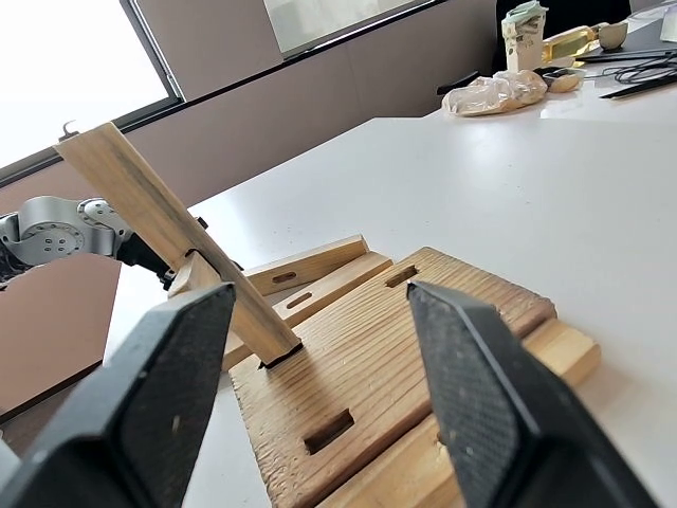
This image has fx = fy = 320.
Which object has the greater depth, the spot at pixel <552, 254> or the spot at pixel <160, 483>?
The spot at pixel <552, 254> is the more distant one.
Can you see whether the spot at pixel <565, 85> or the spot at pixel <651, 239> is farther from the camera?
That's the spot at pixel <565, 85>.
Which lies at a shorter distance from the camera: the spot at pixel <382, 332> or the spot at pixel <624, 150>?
The spot at pixel <382, 332>.
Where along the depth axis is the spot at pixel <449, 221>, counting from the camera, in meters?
I'd say 0.377 m.
